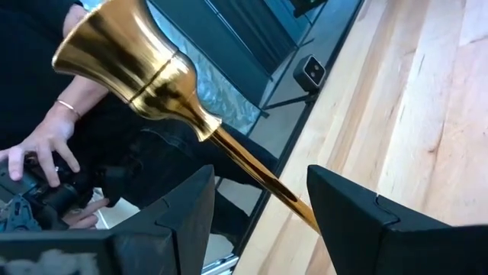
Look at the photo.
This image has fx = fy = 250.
**Question:** Wiping the photo from its right edge toward its left edge, which gets reached sooner, the cup at (126, 61) or the thin stem at (252, 164)?
**Answer:** the thin stem

**Question:** The cup at (126, 61) never gets reached by a sideways scan starting at the image centre if the scan goes which way, right or left?
**Answer:** right

**Question:** Switching sharp focus from the thin stem at (252, 164) to the cup at (126, 61), should the focus distance move farther or nearer?
**Answer:** nearer

**Question:** Compared with the thin stem at (252, 164), does the cup at (126, 61) need the focus ring turned more toward minimum focus?
**Answer:** yes

